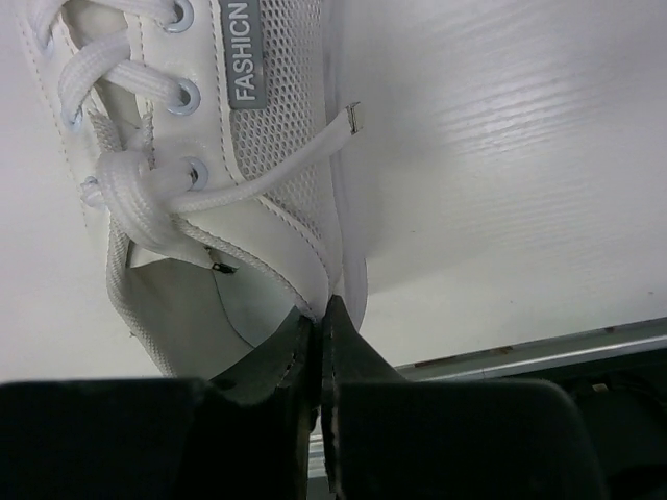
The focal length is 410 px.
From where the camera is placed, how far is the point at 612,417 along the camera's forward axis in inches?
8.96

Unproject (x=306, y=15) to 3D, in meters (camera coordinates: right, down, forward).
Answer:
(-0.010, -0.080, 0.137)

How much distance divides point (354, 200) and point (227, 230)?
0.353ft

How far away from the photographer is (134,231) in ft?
0.370

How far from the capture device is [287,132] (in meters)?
0.128

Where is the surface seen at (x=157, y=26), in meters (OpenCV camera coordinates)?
(-0.051, -0.065, 0.116)

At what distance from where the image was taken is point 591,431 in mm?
225

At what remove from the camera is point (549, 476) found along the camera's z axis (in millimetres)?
30

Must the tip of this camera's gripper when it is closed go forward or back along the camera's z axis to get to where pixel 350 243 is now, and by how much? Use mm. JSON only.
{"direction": "forward", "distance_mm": 70}

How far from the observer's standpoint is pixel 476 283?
0.772 ft

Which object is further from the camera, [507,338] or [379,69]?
[507,338]

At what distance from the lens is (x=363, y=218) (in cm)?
22.1

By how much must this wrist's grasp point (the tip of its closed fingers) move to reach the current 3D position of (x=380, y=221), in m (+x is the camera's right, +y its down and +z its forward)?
(0.029, -0.036, 0.072)

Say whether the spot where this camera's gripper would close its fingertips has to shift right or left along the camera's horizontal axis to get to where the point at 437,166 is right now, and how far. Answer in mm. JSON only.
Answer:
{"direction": "right", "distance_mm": 55}

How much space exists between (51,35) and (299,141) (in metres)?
0.081

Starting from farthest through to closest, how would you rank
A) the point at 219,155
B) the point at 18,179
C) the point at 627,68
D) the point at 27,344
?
the point at 27,344
the point at 18,179
the point at 627,68
the point at 219,155

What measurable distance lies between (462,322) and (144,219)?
0.645 ft

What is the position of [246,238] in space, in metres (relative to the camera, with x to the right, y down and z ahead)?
(-0.026, -0.004, 0.121)

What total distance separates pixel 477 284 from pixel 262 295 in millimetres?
129

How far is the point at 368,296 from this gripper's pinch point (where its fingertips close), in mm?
102

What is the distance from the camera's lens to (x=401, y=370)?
274mm

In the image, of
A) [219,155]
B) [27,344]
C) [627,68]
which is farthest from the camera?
[27,344]

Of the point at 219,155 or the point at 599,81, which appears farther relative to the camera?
the point at 599,81

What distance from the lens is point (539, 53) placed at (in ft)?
0.569

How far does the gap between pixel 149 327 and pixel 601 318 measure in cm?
24.0

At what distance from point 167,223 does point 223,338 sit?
7.2 cm

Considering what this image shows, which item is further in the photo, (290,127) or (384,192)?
(384,192)
